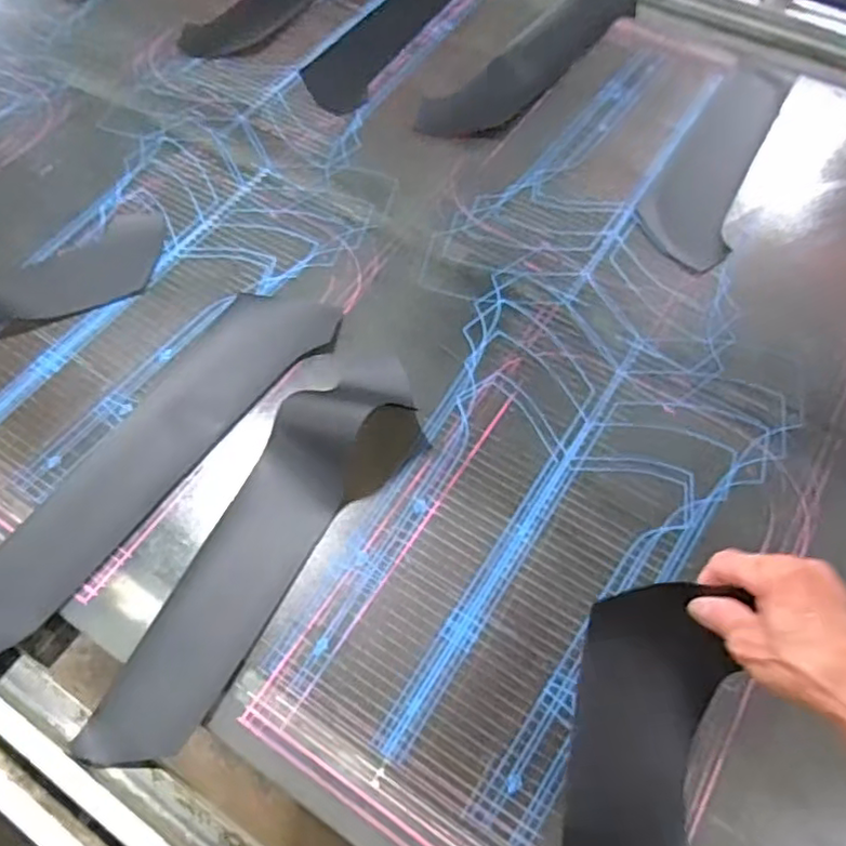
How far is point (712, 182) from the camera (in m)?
0.848
